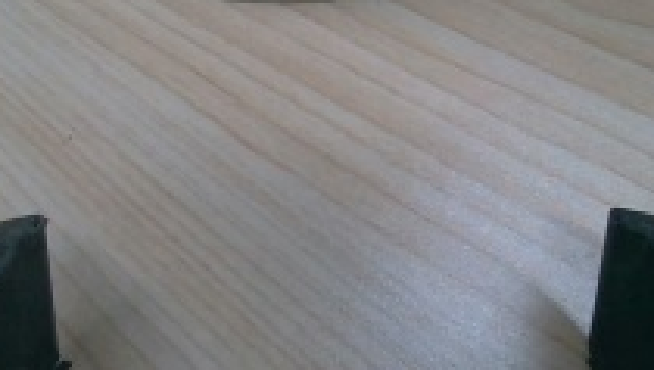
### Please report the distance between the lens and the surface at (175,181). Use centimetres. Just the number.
11.4

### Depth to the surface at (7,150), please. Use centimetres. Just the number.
11.5

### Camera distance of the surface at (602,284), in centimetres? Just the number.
9.0

